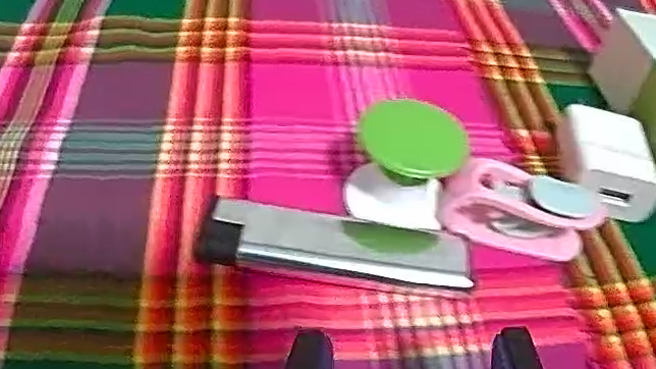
The arm must reach the pink clip, starting from the white charger; which direction across the image is that, right or left?
left
Copying the photo's arrangement of the white charger and the pink clip onto a shelf, which side would the pink clip occupy, left or right?
left
